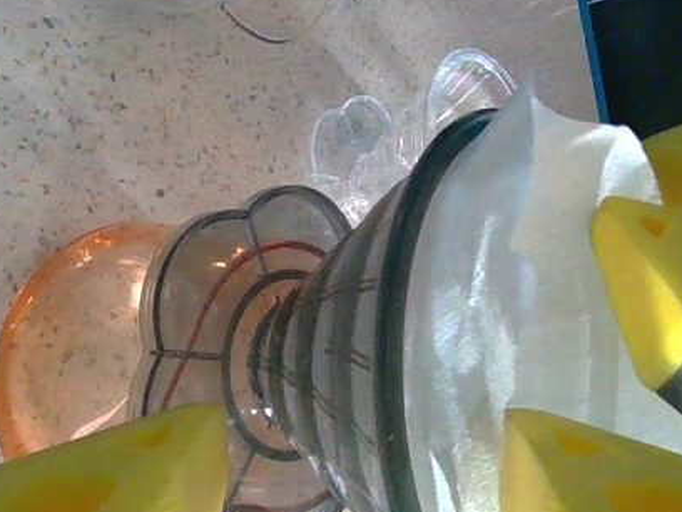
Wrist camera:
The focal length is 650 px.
To protect a centred gripper from the orange dish at (x=67, y=335), on which side should a bumper pad go, left or right? Answer: left
Suppose you stand behind the camera facing the same way. Which shoulder, left or right, is the orange dish at (x=67, y=335) farther from? Answer: right
